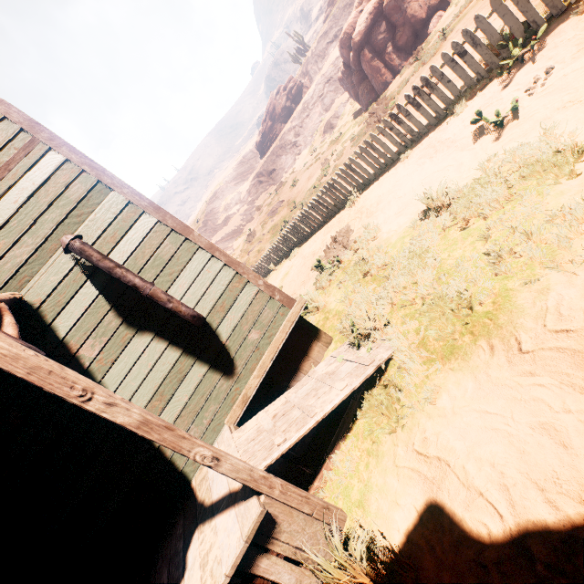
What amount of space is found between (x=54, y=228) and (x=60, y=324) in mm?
1198

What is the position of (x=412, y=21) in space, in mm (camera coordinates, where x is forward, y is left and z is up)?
(17656, -7311, 16360)

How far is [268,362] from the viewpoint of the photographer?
14.2ft

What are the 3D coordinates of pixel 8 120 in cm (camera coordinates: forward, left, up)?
(359, 349, 210)

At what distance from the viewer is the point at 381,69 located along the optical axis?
19656mm

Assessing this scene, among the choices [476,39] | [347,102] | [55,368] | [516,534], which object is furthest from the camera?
[347,102]

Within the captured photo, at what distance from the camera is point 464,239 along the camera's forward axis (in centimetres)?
357

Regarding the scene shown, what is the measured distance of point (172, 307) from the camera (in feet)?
12.0

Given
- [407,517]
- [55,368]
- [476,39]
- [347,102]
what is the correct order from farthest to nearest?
1. [347,102]
2. [476,39]
3. [407,517]
4. [55,368]

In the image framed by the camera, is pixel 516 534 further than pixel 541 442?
No

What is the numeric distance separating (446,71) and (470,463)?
9879mm

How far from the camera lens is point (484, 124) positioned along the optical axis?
4.91 m

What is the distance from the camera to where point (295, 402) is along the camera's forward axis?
3.54 metres

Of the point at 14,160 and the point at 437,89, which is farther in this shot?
the point at 437,89

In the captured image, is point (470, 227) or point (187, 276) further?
point (187, 276)

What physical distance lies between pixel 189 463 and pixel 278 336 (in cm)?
208

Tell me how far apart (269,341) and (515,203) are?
3.51m

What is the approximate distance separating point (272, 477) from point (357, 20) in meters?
28.7

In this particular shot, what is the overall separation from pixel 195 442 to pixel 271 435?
1.06 meters

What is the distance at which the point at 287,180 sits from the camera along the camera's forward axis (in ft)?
108

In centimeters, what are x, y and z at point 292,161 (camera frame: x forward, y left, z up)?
(4256, -7, 1895)

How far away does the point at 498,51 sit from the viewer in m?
5.52

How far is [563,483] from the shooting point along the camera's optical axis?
1.63 meters
